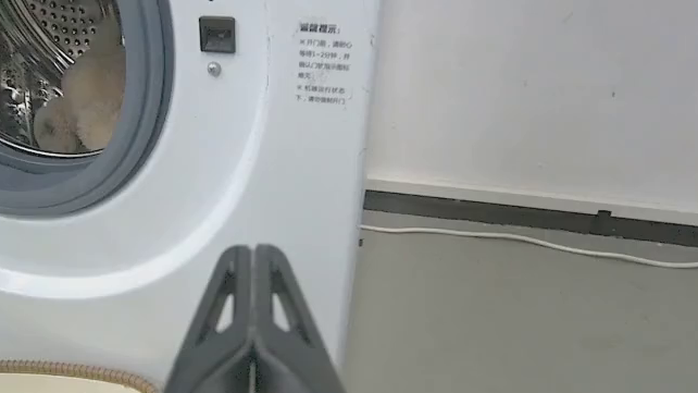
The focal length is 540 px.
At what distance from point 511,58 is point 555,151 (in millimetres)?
172

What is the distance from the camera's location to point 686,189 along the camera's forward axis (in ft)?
3.06

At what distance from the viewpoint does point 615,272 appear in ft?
3.01

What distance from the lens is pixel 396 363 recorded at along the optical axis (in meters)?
0.73

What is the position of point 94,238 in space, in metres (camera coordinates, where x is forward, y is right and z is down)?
(0.427, -0.220, 0.035)

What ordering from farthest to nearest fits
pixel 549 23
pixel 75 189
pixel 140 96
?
pixel 549 23 > pixel 75 189 > pixel 140 96

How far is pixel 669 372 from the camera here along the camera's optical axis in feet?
2.51

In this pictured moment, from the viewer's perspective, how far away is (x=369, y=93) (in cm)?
32.0

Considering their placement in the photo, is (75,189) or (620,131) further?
(620,131)

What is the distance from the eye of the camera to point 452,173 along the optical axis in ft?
3.14

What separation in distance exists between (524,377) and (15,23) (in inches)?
31.37

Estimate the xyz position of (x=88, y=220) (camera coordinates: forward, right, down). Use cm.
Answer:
(41.8, -22.0, 1.9)

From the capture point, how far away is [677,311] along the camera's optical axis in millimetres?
857

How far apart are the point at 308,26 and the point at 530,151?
2.270 ft

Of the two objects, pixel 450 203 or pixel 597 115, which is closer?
pixel 597 115

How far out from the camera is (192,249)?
39.8cm

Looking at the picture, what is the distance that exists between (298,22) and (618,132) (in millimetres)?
728

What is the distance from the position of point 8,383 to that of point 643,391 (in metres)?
0.76

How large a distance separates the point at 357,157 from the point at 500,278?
613 millimetres

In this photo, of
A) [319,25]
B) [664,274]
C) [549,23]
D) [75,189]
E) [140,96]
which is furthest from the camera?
[664,274]

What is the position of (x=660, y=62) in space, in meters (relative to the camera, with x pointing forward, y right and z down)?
(0.833, 0.420, -0.182)

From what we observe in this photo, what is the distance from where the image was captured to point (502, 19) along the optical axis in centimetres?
81.8

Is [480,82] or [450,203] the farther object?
[450,203]
